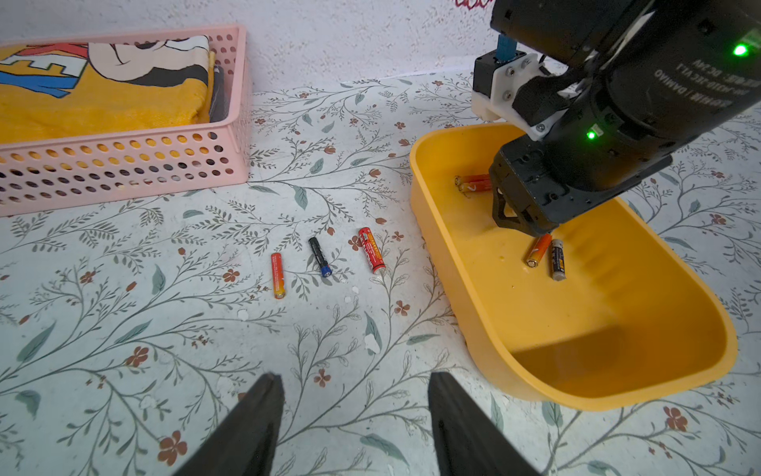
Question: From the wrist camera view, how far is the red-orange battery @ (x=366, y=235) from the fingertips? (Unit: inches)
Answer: 7.3 inches

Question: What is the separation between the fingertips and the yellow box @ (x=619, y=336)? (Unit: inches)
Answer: 10.1 inches

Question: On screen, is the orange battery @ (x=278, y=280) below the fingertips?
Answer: No

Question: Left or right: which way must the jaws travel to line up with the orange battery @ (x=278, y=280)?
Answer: Left

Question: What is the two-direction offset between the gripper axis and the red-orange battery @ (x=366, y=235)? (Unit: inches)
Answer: 0.1 inches to the right, 1.4 inches down

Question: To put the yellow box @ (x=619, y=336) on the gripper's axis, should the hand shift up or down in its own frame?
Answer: Down

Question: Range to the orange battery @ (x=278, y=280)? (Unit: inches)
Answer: 9.7 inches

